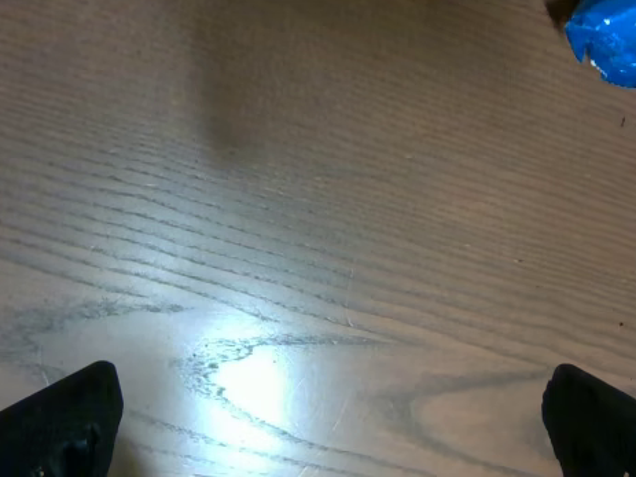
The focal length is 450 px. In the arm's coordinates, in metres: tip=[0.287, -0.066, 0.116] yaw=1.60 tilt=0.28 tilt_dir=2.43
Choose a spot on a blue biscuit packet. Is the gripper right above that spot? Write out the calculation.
Blue biscuit packet: pixel (631, 15)
Going straight down, the gripper lands at: (278, 234)
Gap right in the picture: about 0.145 m
Gap up in the picture: about 0.098 m
Picture right, in the arm's axes = (cos(yaw), sin(yaw)) = (cos(1.60), sin(1.60)) = (-0.029, 1.000)
Picture up, in the arm's axes = (-sin(yaw), cos(yaw)) = (-1.000, -0.029)
Move = gap right * picture right + gap up * picture up = 0.145 * (-0.029, 1.000) + 0.098 * (-1.000, -0.029) = (-0.102, 0.142) m
Target = tip + move = (0.287, -0.066) + (-0.102, 0.142) = (0.185, 0.076) m
Length of the move = sqrt((-0.102)^2 + 0.142^2) = 0.175 m
Lined up (within 0.02 m)? 0.175 >= 0.02, so no
